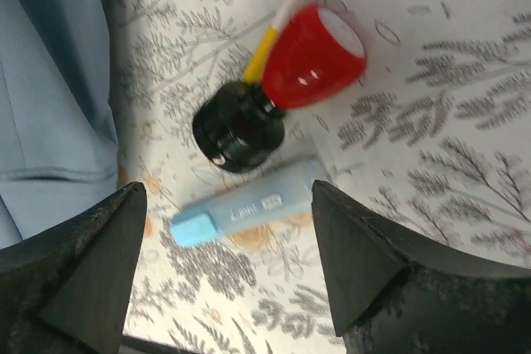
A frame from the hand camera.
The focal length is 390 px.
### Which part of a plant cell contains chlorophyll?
The chloroplasts

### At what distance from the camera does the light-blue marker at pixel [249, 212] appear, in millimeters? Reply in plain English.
206 mm.

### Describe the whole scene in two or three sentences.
Two dark gripper jaws reach over a pale surface printed with grey leafy sprigs. Near them lies a pale, light-blue-ended stick-like item, with a black rounded object and red and yellow items beyond it. Folded blue-grey fabric lies along the left side, and the picture is somewhat blurry.

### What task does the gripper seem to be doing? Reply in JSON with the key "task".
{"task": "reaching down with open jaws, seemingly to pick up an item from the patterned surface"}

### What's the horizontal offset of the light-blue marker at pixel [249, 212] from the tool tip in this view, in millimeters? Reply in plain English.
Just about 11 mm right.

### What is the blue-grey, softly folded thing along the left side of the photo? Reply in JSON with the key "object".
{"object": "a piece of fabric"}

